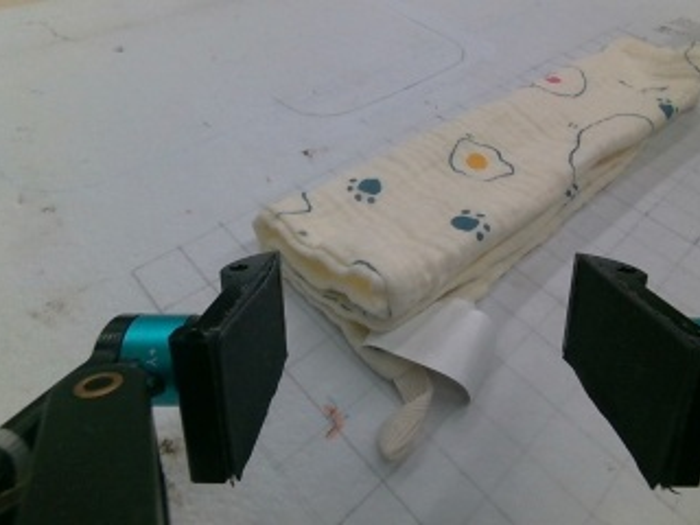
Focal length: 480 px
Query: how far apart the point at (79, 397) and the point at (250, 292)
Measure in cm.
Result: 2.9 cm
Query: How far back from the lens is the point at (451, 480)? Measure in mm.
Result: 136 mm
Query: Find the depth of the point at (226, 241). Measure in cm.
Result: 19.7 cm
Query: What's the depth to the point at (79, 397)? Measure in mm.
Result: 63 mm
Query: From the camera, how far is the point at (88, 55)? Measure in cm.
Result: 29.3 cm
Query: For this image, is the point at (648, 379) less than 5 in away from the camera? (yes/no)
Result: yes
